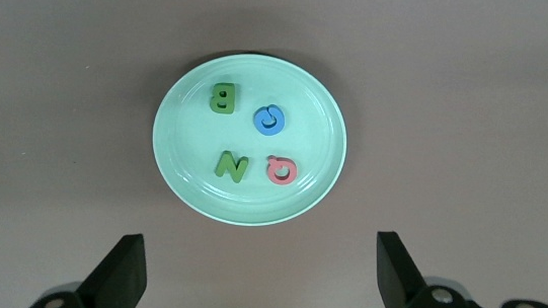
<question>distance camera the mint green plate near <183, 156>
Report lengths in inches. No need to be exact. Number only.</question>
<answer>17</answer>
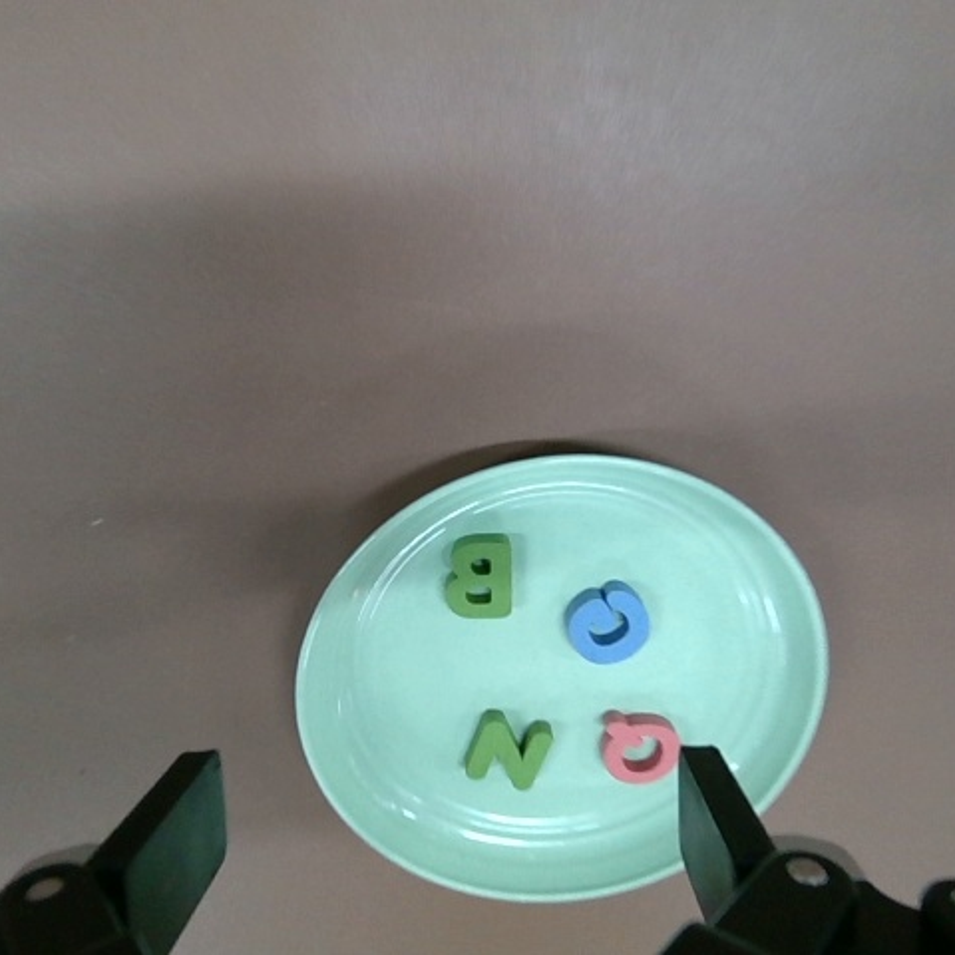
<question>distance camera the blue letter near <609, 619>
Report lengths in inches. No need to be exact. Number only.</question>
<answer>12</answer>
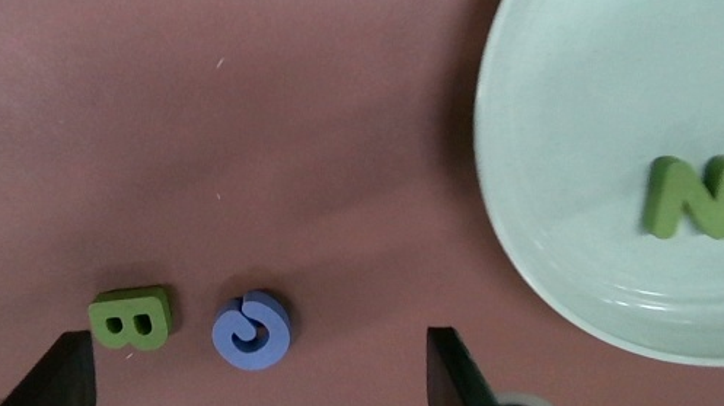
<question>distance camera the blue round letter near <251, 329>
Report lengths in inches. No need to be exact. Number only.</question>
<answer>9</answer>
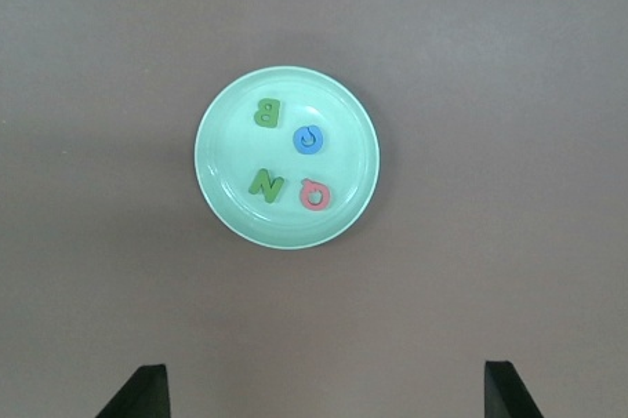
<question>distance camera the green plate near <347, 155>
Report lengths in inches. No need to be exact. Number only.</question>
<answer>23</answer>
